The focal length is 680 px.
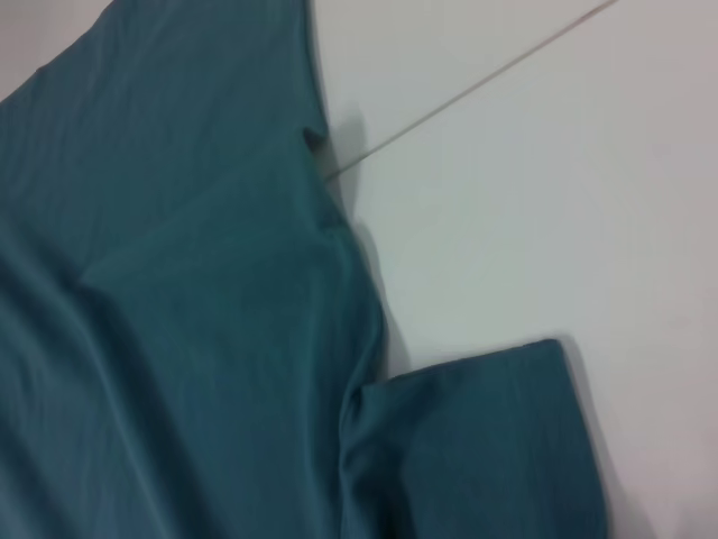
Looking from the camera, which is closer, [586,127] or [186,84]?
[586,127]

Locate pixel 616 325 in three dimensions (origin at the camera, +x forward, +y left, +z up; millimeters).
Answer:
(226, -83, -17)

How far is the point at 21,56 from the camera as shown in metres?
0.65

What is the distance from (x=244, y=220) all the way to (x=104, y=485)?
14.6cm

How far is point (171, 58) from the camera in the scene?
47.3 centimetres

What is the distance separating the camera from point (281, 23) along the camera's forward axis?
1.351ft

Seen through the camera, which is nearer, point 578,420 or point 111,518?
point 578,420

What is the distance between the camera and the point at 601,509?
0.21 metres

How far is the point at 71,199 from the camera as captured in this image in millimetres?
471

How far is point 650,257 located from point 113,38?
1.518 feet

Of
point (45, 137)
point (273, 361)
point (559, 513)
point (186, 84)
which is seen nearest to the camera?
point (559, 513)

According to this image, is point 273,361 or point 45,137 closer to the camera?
point 273,361

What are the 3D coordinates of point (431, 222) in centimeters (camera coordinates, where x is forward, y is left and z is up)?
(28.7, -2.8, 2.1)

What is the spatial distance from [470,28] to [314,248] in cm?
12.7

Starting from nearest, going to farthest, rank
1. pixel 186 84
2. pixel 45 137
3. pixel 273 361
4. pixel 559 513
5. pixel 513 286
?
pixel 559 513 → pixel 513 286 → pixel 273 361 → pixel 186 84 → pixel 45 137

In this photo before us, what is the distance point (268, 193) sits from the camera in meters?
0.35

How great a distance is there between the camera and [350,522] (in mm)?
247

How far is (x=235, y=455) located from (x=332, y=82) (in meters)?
0.20

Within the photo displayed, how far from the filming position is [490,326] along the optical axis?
25.2 cm

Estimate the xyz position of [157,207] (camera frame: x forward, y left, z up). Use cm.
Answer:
(40.7, 12.4, 3.9)

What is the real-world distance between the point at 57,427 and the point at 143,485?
0.297 feet

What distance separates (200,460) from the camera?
11.78 inches

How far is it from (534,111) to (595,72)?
27 mm
